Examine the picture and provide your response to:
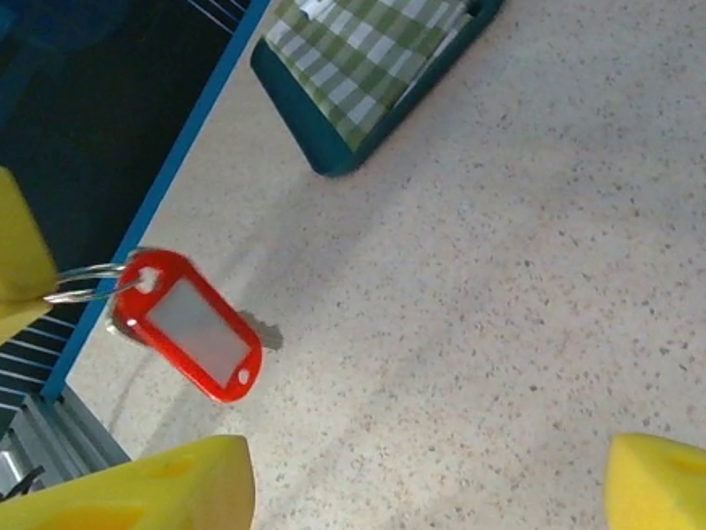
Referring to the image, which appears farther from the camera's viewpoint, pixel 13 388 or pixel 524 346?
pixel 13 388

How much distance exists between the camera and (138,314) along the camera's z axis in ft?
0.516

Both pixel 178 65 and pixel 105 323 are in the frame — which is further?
pixel 178 65

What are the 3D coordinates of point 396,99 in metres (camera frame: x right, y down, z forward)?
(0.035, -0.132, 0.496)

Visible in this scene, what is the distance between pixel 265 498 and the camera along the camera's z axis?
1.449 feet

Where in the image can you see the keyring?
[189,325]

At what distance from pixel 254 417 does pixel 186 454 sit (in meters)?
0.410

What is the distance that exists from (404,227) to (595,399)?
0.193 metres

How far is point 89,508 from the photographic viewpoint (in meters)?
0.077

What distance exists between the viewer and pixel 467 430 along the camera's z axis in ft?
1.148

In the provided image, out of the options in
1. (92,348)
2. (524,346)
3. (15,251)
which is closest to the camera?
(15,251)

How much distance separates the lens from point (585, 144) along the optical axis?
368 millimetres

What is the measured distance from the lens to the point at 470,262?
1.298 ft

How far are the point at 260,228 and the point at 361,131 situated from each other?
5.50 inches

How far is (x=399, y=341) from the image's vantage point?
412 millimetres

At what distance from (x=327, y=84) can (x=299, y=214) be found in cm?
13.0

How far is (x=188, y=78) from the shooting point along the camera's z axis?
839 mm

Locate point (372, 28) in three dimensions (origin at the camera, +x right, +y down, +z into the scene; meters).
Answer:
(0.018, -0.221, 0.580)
